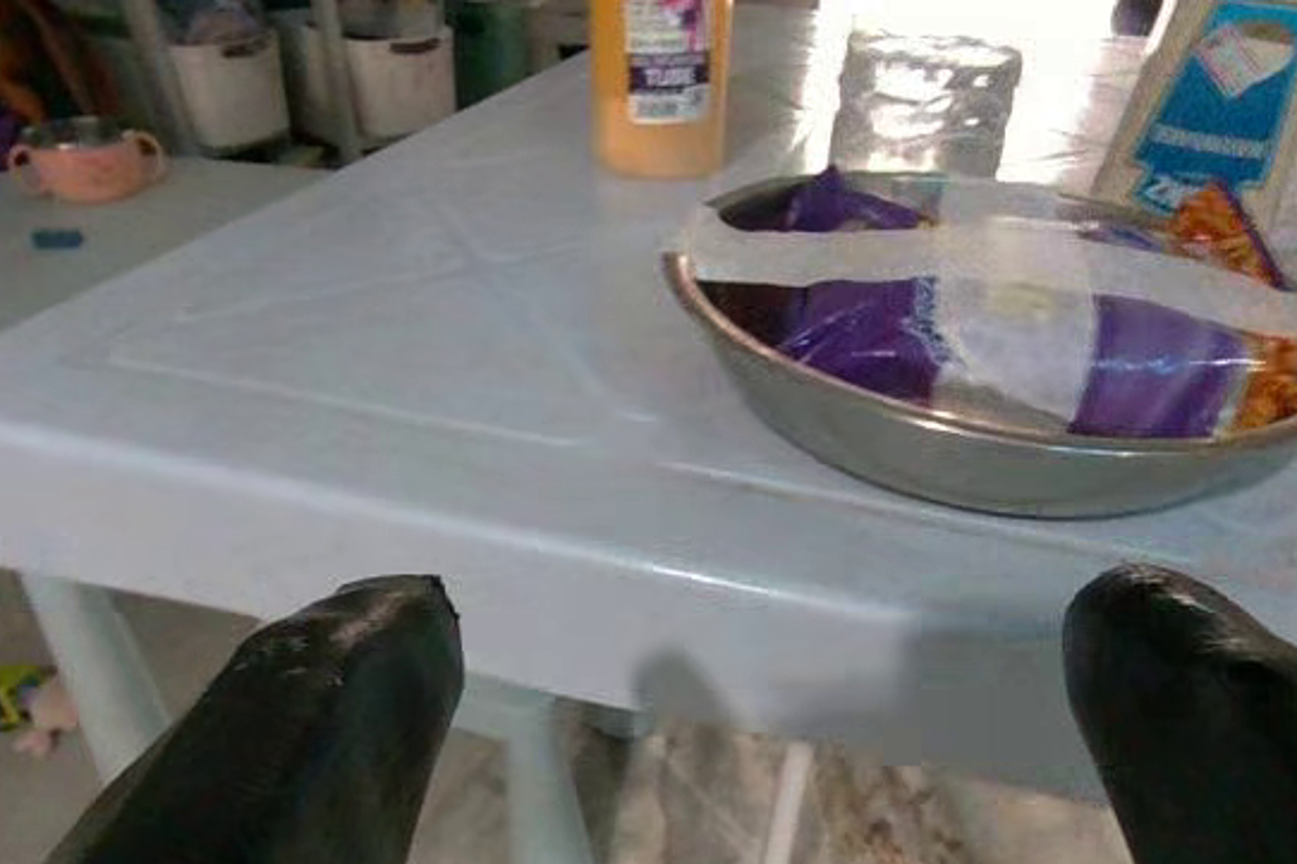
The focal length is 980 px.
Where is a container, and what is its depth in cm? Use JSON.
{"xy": [656, 49], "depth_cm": 37.2}
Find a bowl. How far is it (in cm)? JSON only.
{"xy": [996, 460], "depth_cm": 19.3}
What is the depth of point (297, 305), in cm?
28.3
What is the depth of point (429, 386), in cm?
24.6
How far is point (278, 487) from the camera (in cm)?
20.8
